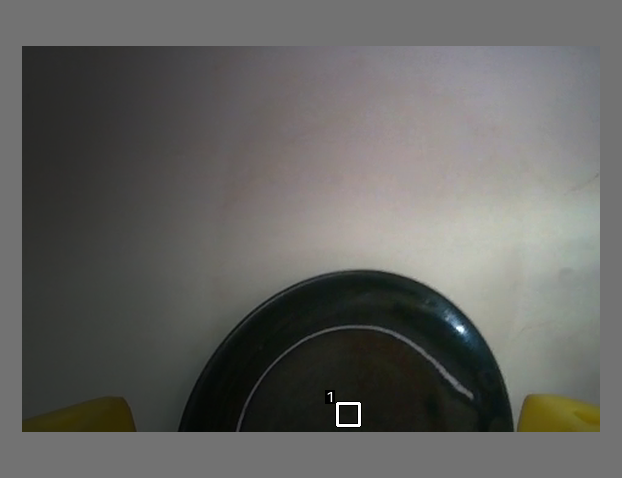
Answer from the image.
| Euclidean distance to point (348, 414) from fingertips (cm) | 11 |
